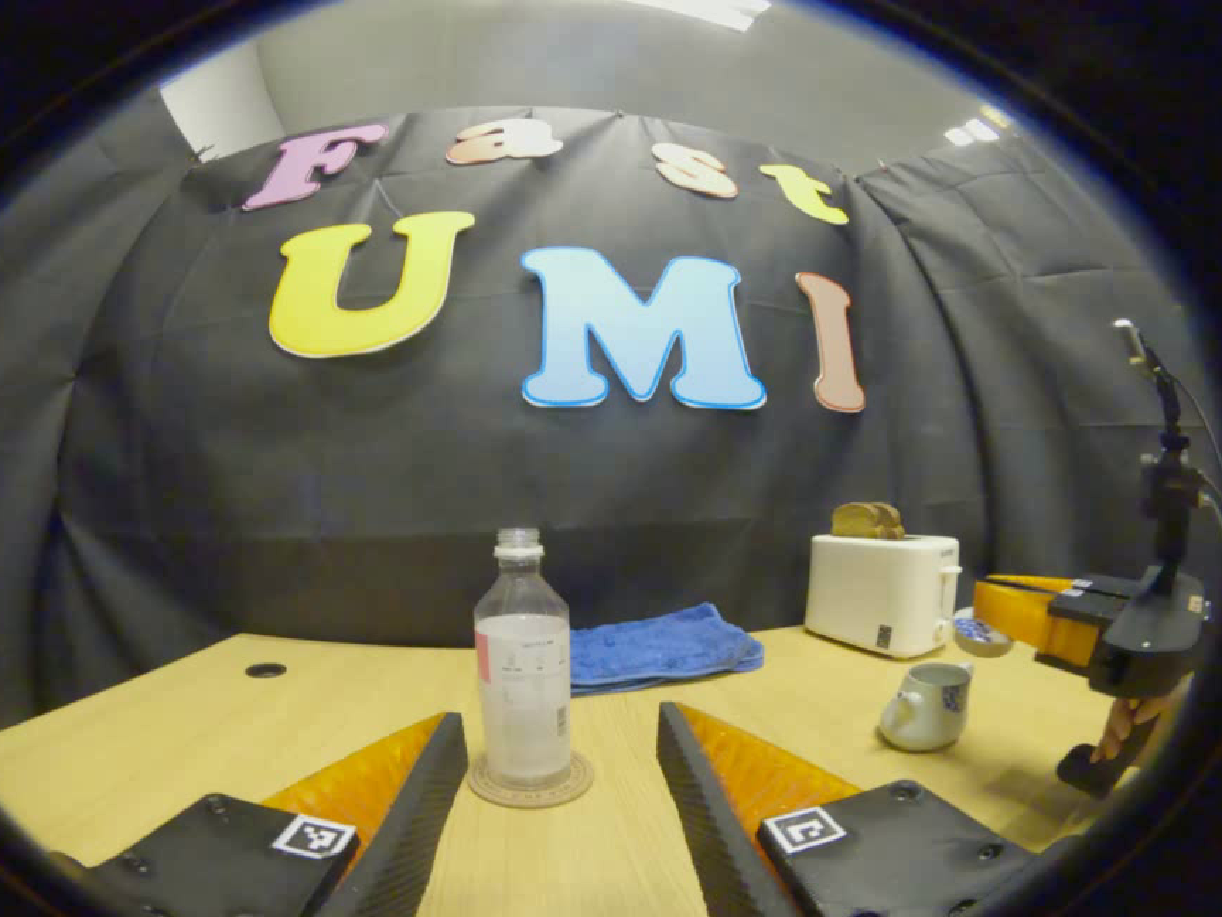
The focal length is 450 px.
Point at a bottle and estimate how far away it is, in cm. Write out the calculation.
Pixel: (519, 617)
Edge pixels: (478, 659), (569, 657)
Apparent size = sqrt((569 - 478)**2 + (659 - 657)**2) = 91 px
Real size ~ 5.8 cm
Depth = focal length * real size / apparent size = 450 * 5.8 / 91 = 28.7 cm
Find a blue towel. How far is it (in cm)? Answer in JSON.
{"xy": [682, 646], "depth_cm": 53.5}
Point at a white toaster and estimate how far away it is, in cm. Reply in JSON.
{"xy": [883, 582], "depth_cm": 46.5}
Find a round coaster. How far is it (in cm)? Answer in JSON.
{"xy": [556, 794], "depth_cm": 27.4}
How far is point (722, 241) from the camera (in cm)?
64.4
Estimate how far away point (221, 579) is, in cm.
59.8
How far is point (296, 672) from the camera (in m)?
0.503
